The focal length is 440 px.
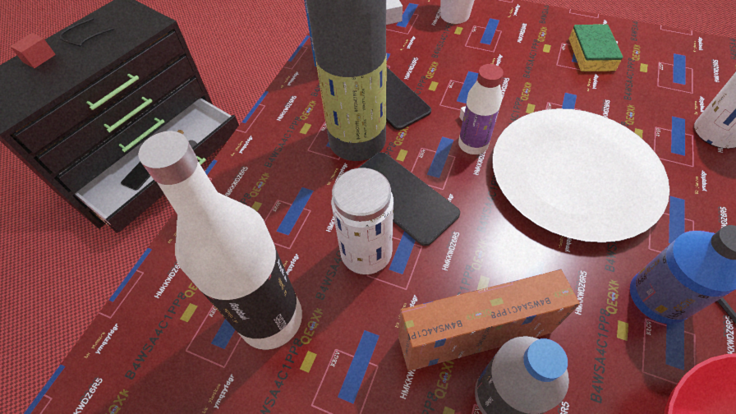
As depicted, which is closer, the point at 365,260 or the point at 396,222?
the point at 365,260

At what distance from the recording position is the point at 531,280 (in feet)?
1.442

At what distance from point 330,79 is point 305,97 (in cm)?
20.7

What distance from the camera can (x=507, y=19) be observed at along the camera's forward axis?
829 mm

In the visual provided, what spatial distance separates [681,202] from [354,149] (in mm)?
449

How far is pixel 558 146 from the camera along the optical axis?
647mm

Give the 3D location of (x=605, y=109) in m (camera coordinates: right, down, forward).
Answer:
(0.374, -0.153, 0.691)

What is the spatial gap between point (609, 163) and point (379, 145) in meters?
0.329

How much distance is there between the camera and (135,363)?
19.57 inches

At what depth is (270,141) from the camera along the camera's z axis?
2.221ft

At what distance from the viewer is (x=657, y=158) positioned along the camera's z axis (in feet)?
1.996

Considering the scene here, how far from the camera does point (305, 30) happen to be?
215.1 centimetres

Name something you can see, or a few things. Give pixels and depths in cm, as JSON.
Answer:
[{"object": "bottle", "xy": [481, 110], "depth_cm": 57.7}, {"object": "phone", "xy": [414, 201], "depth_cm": 59.6}, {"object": "plate", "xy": [581, 175], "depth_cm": 61.7}]

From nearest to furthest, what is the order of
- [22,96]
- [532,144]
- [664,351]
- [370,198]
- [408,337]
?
1. [408,337]
2. [370,198]
3. [664,351]
4. [532,144]
5. [22,96]

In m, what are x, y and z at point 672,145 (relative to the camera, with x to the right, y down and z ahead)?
(0.447, -0.090, 0.646)

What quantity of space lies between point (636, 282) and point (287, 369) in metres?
0.414

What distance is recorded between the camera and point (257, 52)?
207.2 cm

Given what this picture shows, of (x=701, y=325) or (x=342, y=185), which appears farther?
(x=701, y=325)
